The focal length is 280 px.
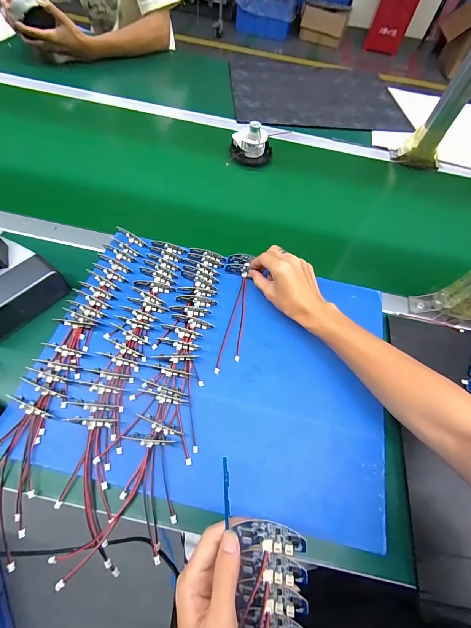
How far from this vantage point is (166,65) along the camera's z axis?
3.307 ft

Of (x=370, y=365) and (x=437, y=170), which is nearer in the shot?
(x=370, y=365)

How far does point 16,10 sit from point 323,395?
1151mm

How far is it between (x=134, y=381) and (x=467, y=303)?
0.494m

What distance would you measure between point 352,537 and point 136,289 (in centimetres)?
42.3

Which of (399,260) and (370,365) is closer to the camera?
(370,365)

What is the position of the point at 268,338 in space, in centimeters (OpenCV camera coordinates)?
(5.0, 3.7, 42.4)

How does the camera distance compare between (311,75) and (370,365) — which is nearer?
(370,365)

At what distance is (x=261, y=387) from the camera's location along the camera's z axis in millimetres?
395

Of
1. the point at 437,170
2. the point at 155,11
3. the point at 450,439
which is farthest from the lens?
the point at 155,11

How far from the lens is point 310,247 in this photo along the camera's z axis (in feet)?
2.917

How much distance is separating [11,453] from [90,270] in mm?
261

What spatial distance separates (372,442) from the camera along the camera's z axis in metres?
0.369

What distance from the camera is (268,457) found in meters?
0.355

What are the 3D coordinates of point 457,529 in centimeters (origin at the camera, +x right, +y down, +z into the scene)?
(25.7, 24.9, 32.6)

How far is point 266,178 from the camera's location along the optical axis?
0.814 m

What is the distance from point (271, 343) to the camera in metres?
0.421

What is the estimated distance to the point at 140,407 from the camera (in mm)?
368

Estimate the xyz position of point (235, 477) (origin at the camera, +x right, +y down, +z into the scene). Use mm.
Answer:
(0, 197, 338)

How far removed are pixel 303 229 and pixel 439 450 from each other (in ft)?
2.261

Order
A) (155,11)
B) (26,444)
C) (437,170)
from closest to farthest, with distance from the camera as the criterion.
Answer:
(26,444) < (437,170) < (155,11)

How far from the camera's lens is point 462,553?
0.315 m

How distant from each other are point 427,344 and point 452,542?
0.826 feet
